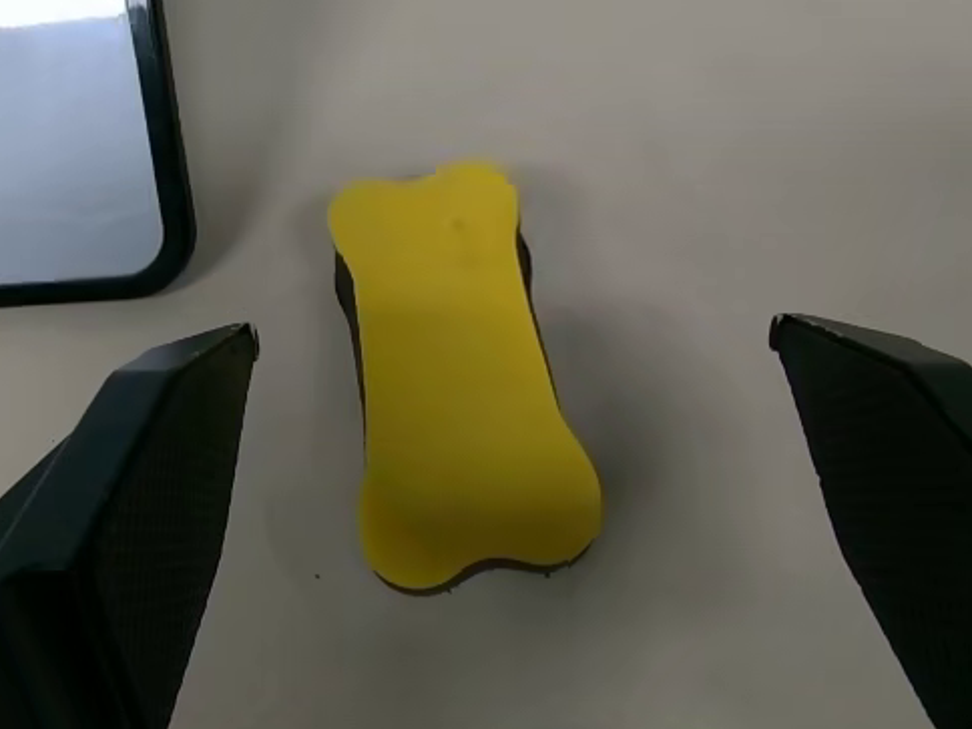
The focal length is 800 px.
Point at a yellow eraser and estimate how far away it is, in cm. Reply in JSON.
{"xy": [482, 480], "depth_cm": 11.6}
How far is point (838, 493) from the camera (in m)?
0.090
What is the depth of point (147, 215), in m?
0.134
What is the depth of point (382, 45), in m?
0.156
